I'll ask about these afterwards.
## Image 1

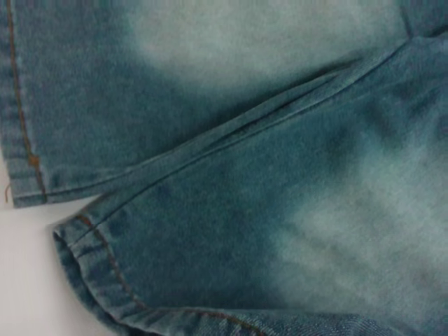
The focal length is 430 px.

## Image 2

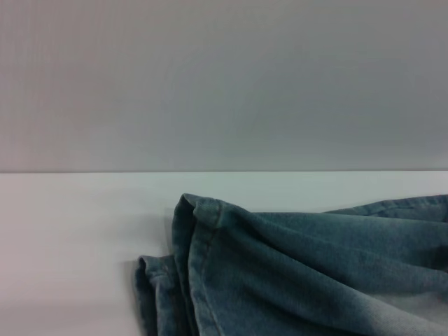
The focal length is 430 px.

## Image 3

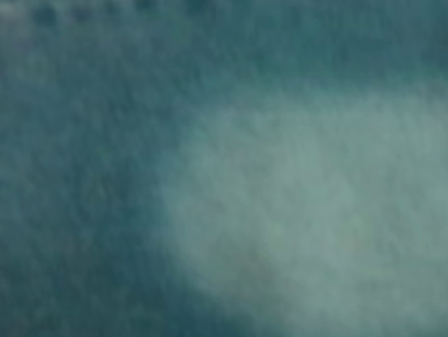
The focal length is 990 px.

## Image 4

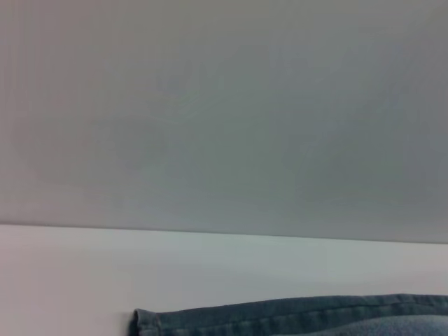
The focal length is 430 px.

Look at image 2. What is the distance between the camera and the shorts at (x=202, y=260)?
30.4 centimeters

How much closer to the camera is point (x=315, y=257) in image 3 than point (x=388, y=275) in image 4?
13.2 centimeters

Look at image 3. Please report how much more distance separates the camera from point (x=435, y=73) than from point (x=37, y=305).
6.5 centimeters

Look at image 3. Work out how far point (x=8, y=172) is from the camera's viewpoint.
31.3 centimeters

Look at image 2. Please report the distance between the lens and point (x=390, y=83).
34.6 centimeters

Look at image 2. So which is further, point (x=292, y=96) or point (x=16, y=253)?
point (x=292, y=96)

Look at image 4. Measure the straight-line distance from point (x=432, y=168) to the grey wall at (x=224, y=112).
21.6 centimeters

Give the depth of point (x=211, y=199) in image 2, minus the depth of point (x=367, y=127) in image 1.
6.6 centimeters

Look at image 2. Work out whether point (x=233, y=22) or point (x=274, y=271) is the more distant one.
point (x=274, y=271)

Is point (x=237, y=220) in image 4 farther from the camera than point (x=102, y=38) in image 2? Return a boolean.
true

